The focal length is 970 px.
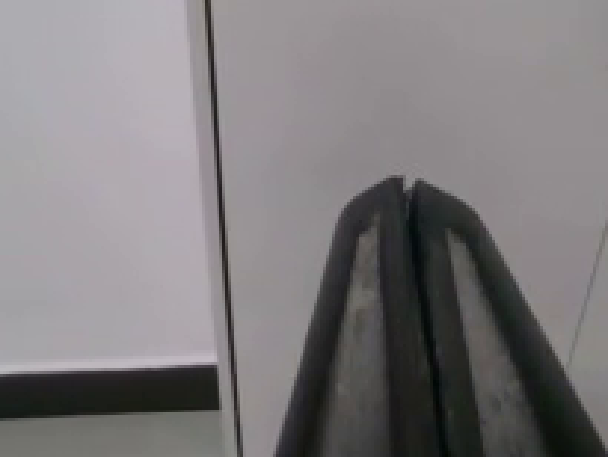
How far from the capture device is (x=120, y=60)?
778 mm

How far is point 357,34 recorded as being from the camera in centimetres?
47.2

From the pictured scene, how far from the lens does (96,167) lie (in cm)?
84.2

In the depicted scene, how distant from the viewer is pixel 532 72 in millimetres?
498

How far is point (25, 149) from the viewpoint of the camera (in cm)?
82.6

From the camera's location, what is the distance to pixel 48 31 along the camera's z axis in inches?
29.80

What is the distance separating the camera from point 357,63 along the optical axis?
48.2 cm

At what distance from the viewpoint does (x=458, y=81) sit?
497mm

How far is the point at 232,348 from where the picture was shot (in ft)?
1.99
